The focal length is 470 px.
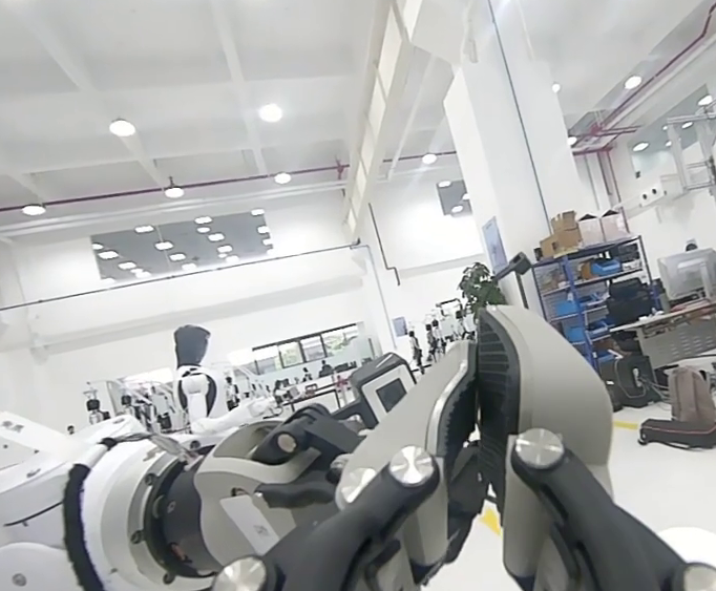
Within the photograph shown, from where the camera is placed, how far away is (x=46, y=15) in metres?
4.901

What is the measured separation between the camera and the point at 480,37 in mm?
4098

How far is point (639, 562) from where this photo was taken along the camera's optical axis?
0.213 ft

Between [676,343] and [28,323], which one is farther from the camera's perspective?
[28,323]

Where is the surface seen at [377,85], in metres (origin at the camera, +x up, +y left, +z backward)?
(2.486, -0.311, -5.931)

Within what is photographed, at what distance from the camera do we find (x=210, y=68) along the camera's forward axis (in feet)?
18.861

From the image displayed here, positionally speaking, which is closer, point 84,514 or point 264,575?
point 264,575

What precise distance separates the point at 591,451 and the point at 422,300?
22.949ft

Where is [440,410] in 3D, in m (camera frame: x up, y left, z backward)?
(-0.028, -0.020, -0.108)

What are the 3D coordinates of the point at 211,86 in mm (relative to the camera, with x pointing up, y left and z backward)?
(2278, 1495, -5986)

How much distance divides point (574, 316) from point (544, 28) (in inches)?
137.62

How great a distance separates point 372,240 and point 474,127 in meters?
3.441

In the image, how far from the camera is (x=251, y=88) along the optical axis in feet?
19.864

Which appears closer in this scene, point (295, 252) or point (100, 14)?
point (100, 14)

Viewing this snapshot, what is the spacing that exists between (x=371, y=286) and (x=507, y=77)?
12.763ft

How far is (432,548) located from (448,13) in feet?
14.858

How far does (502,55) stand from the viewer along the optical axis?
407.0 cm

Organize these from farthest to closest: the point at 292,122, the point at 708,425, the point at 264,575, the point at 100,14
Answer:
the point at 292,122 → the point at 100,14 → the point at 708,425 → the point at 264,575

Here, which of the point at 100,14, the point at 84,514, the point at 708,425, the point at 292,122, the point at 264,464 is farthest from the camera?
the point at 292,122

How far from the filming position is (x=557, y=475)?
85 mm

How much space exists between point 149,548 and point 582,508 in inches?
12.20

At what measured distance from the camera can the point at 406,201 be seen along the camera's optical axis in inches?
288.94

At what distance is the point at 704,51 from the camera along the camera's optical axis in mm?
5438
